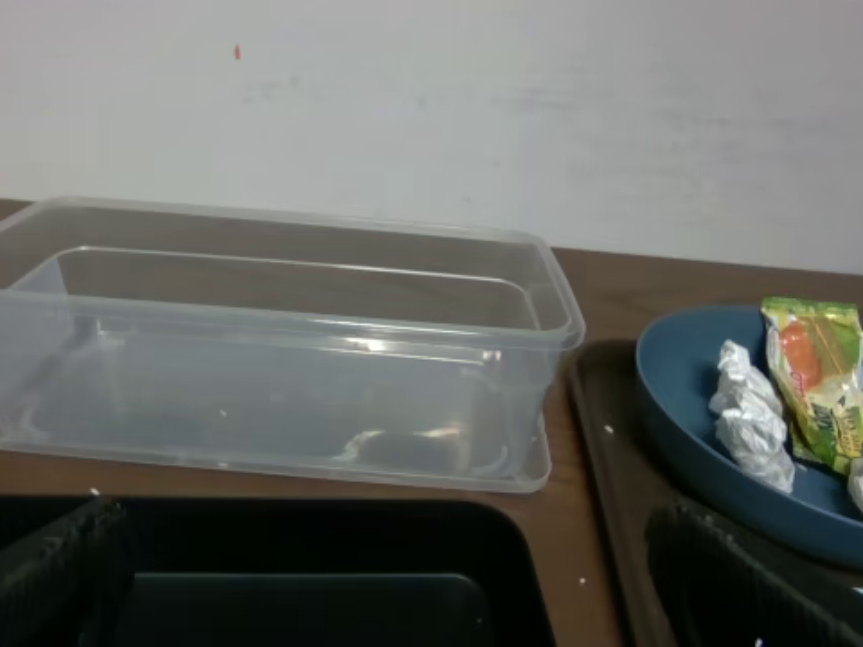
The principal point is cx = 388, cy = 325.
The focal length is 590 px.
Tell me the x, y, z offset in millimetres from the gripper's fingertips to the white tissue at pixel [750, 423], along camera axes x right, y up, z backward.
(196, -20, -218)

